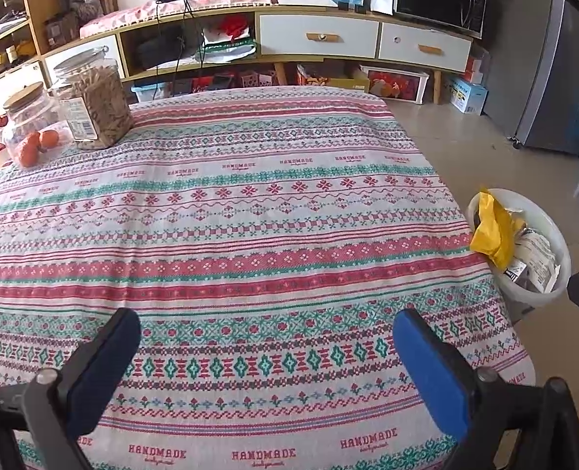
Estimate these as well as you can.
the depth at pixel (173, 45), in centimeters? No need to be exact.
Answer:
about 95 centimeters
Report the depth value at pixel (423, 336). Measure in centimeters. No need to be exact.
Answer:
about 9 centimeters
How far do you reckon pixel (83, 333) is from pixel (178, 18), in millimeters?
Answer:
about 1102 millimeters
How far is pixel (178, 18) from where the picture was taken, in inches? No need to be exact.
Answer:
about 33 inches
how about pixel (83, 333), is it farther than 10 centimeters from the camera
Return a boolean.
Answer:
true
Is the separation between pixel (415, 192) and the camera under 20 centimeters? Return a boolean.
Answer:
false
